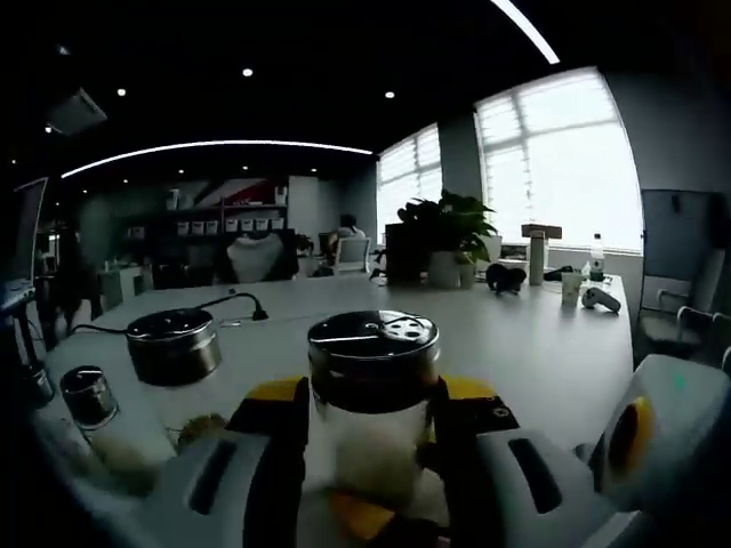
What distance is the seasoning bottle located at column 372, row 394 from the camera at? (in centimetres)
Somewhere near 7.5 centimetres.

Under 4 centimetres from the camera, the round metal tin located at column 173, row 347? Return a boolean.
false

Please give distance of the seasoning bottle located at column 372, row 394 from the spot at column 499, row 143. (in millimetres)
Around 2880 millimetres.

